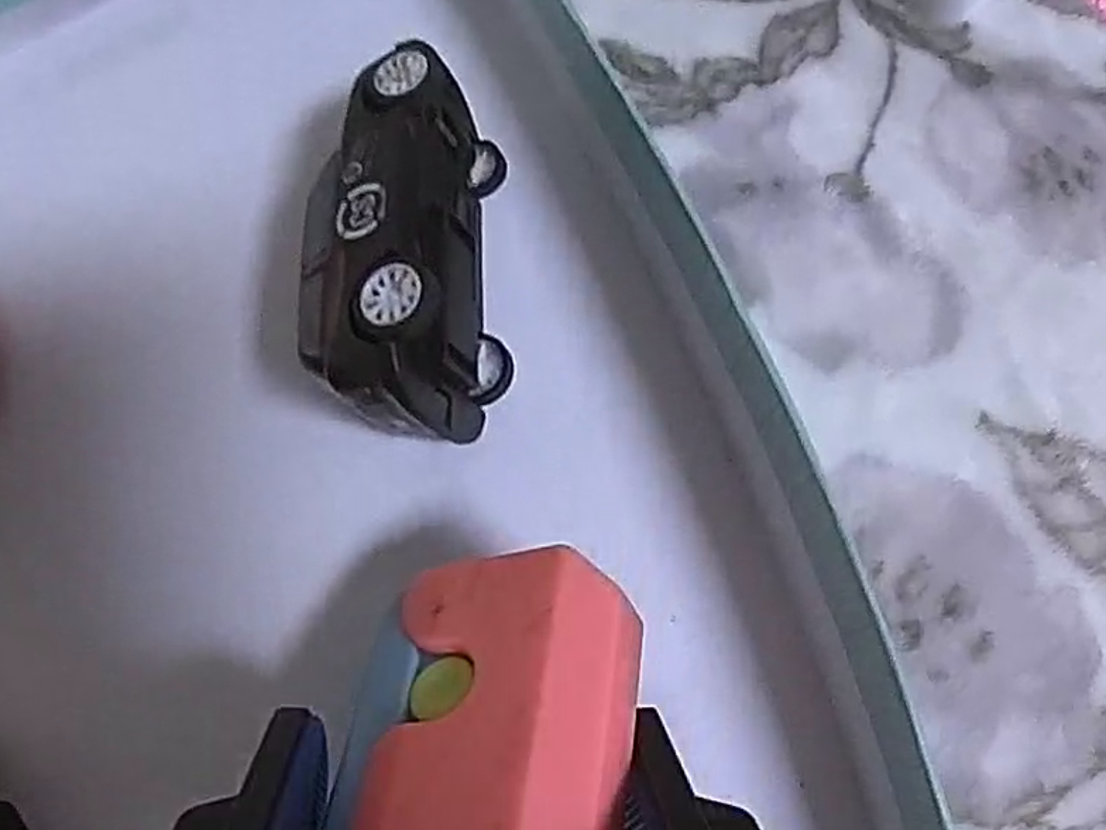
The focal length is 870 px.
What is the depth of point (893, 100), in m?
0.163
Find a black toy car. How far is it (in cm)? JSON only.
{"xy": [387, 274], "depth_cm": 12.5}
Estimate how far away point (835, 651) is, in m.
0.126
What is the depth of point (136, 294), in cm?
16.8
